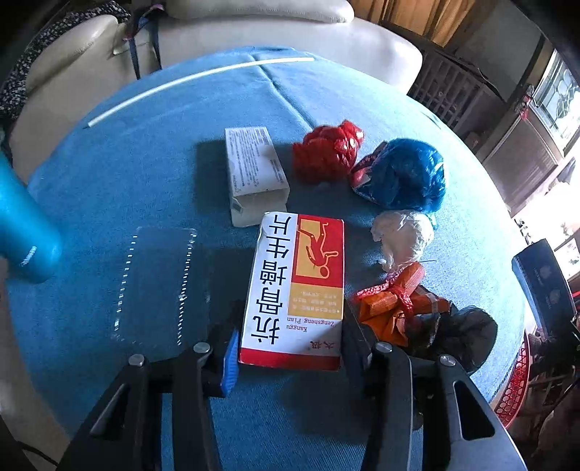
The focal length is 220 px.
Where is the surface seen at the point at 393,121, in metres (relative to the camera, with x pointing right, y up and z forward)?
(0.185, 0.227, 0.319)

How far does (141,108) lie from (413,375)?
42.5 centimetres

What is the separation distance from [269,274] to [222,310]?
0.186ft

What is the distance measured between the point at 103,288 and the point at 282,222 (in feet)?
0.482

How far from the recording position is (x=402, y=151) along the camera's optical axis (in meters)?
0.134

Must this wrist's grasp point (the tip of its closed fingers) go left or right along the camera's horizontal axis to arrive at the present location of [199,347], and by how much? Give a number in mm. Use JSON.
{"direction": "left", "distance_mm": 35}

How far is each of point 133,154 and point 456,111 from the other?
2066 mm

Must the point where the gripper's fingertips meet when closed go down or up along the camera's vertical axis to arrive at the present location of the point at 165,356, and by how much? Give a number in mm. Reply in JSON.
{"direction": "down", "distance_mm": 35}

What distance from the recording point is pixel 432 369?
64mm

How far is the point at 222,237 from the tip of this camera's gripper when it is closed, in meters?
0.074

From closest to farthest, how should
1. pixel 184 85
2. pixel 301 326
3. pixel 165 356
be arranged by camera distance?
pixel 301 326
pixel 165 356
pixel 184 85

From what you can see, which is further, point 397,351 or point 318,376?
point 318,376

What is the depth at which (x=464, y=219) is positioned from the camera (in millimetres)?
231

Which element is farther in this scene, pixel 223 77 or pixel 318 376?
pixel 223 77

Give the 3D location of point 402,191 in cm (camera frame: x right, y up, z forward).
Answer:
(8.3, 4.2, 14.5)

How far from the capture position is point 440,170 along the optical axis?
0.128 m

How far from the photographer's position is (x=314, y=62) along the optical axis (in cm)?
43.4

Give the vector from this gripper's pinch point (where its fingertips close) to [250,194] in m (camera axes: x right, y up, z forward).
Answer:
(-0.030, 0.076, 0.033)

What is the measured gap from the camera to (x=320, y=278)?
0.105 metres

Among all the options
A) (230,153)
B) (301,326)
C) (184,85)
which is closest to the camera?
(301,326)

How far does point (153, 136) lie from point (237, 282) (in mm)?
214

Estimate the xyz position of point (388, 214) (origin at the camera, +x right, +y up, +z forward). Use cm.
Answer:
(7.3, 2.5, 15.3)

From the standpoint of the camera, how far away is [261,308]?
95 millimetres

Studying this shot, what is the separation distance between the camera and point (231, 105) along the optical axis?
255 mm

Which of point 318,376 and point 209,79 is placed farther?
point 209,79

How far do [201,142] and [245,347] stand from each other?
0.706 feet

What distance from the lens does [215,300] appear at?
14.0cm
